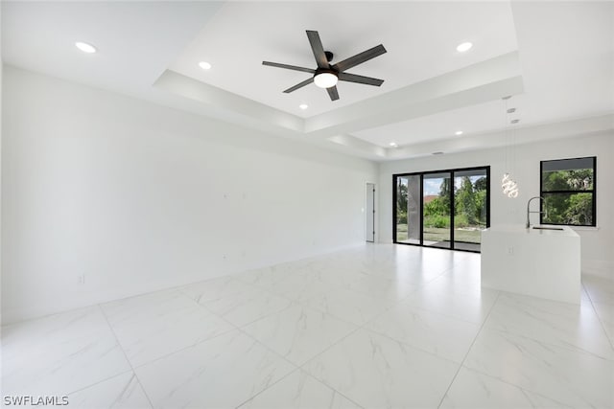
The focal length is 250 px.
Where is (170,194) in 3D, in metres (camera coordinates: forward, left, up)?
(3.94, 2.12, 0.15)

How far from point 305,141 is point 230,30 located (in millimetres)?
3452

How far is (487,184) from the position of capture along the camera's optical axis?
658cm

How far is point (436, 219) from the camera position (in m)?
7.61

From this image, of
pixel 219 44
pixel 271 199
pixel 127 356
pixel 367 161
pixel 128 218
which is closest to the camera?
pixel 127 356

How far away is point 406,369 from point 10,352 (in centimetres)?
339

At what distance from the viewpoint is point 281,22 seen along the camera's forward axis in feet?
8.07

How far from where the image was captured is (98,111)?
10.9 feet

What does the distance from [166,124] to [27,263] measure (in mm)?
2375

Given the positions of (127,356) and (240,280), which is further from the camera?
(240,280)

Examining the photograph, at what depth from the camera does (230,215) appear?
4730 millimetres

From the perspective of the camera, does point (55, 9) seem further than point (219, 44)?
No

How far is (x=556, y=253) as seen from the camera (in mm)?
3504

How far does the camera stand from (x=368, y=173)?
27.1 ft

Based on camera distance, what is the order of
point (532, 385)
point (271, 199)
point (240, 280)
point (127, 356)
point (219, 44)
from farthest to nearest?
point (271, 199)
point (240, 280)
point (219, 44)
point (127, 356)
point (532, 385)

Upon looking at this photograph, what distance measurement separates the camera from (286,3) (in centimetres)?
223

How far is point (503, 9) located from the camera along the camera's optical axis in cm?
224

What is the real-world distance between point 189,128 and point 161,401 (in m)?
3.65

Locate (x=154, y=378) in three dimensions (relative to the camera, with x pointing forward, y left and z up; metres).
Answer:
(1.92, 1.15, -1.32)

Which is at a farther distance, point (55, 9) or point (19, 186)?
point (19, 186)

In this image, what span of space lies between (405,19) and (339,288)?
11.3 feet

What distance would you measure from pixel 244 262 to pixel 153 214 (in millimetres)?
1871

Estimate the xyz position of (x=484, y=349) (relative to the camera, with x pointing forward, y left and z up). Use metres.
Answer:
(2.30, -1.61, -1.31)
